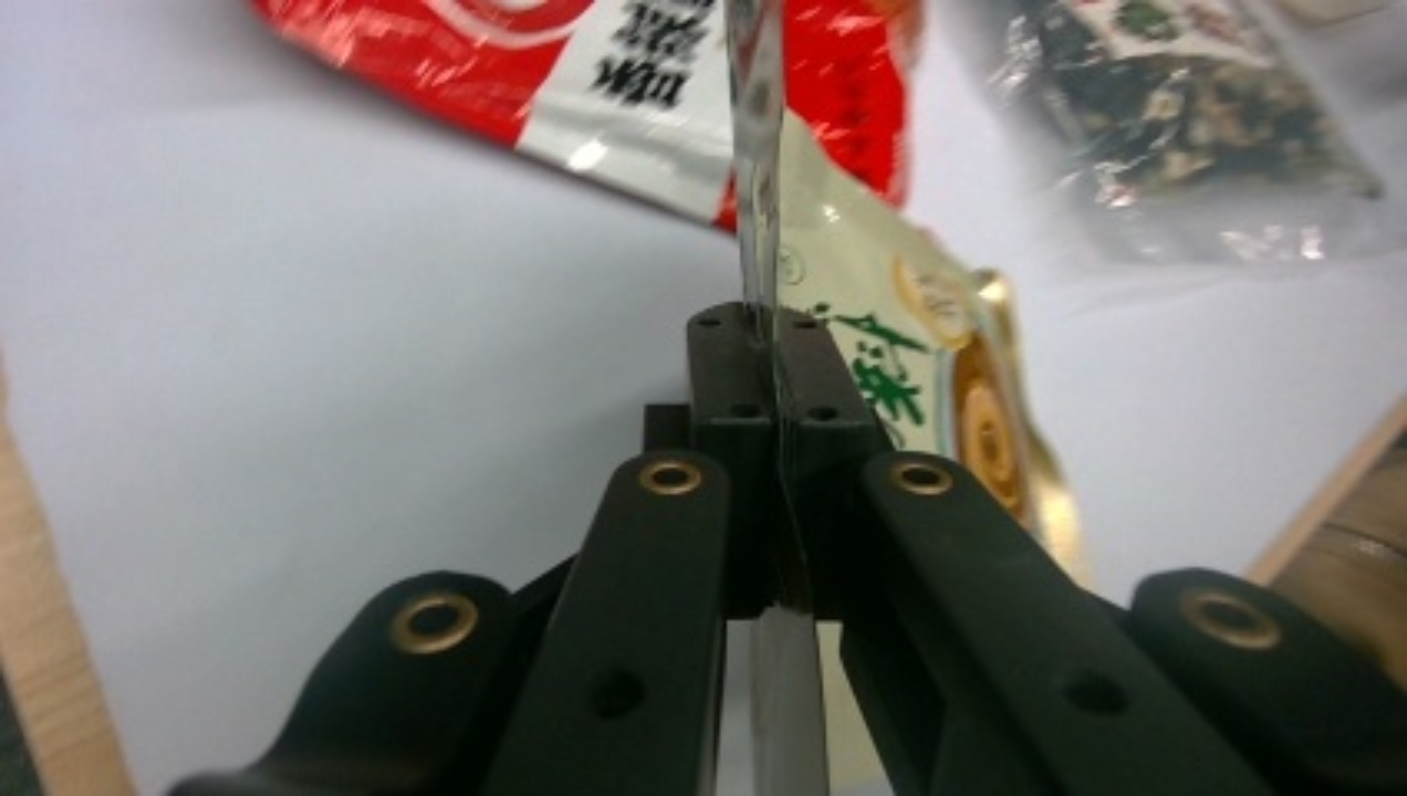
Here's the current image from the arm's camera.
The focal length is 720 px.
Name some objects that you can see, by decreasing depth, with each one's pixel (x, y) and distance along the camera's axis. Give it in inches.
clear plastic food bag: [1192, 137]; 10.4 in
red and white packet: [622, 94]; 8.1 in

